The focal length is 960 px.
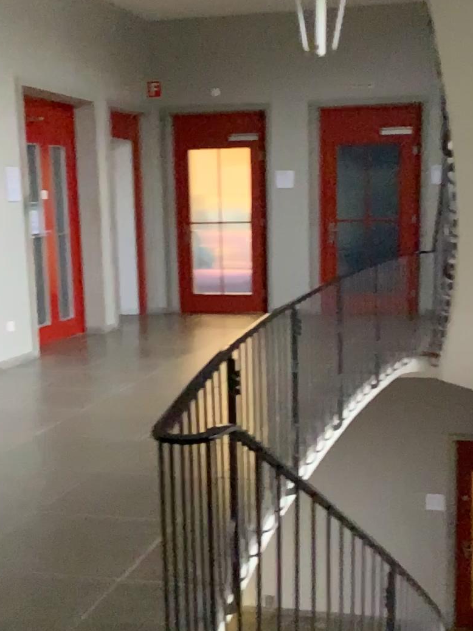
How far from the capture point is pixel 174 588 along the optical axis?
242cm

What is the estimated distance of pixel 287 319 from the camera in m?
4.71

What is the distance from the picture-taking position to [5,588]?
354 centimetres

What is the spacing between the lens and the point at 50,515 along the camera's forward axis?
434 centimetres

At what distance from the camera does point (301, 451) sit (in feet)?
15.9
